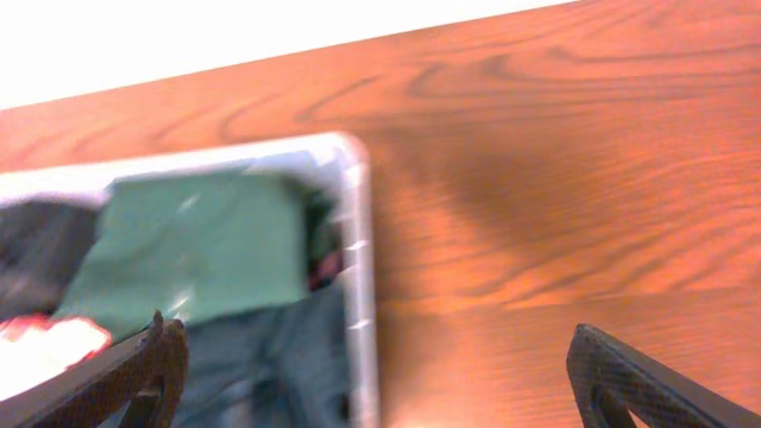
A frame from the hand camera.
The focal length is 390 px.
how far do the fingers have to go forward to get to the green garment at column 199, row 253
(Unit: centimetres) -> 16.0 cm.
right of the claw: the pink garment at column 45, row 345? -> No.
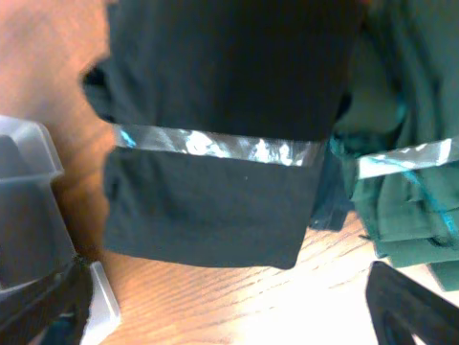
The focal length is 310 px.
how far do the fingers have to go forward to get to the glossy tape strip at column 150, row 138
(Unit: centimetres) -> 8.4 cm.
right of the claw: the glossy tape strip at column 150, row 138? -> No.
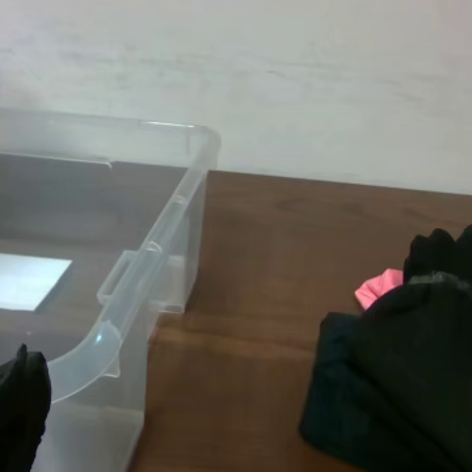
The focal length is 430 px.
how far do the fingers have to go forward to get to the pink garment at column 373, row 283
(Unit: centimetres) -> 24.2 cm.
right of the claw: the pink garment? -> Yes.
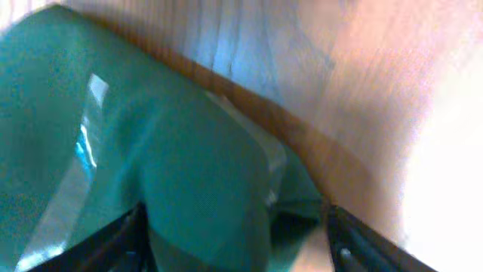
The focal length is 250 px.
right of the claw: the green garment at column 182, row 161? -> No.
